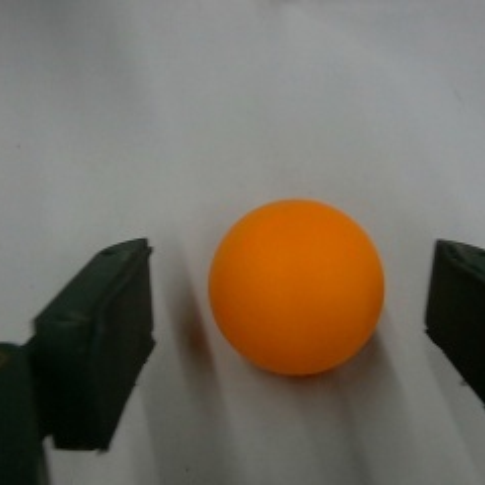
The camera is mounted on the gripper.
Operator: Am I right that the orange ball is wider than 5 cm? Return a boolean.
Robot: False
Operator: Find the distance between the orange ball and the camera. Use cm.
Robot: 8.6
